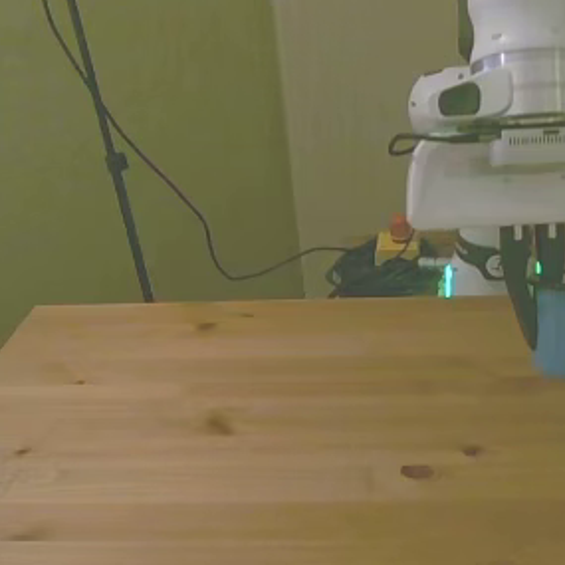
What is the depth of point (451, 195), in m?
0.60
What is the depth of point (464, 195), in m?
0.60
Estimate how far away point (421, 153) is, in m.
0.59
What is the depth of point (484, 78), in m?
0.57
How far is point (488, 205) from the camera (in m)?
0.60
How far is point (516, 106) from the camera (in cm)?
57.3
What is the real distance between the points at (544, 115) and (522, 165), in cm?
4.1
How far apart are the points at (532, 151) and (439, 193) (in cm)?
7.9
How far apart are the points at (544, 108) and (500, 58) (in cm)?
4.9
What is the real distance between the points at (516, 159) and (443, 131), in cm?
6.3
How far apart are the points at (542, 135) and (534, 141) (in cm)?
1.2
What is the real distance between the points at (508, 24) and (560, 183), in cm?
12.3
